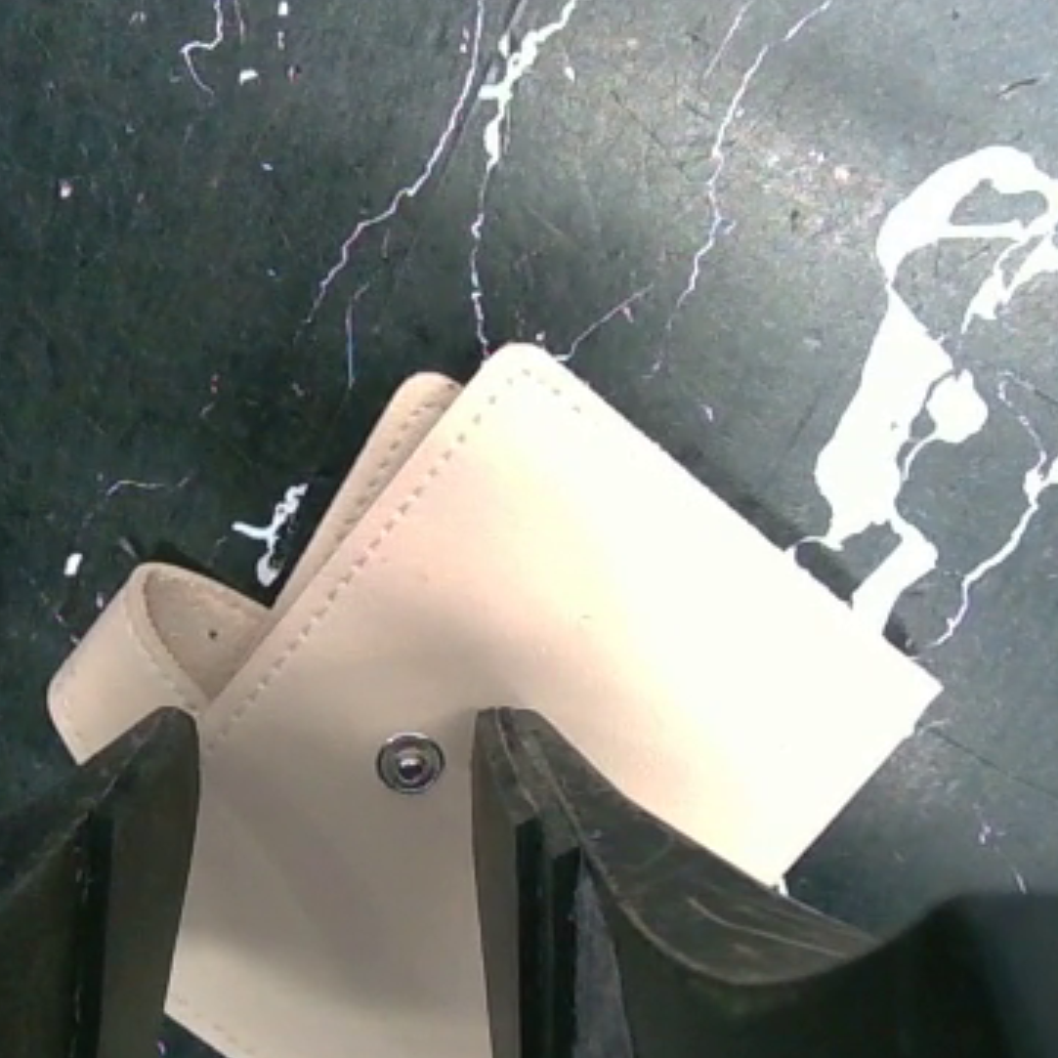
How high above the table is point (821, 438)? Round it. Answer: 0 cm
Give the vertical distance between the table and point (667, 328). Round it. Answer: 0 cm
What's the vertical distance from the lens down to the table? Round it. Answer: 16 cm
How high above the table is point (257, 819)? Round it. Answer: 2 cm
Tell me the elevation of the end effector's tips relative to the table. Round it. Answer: 2 cm
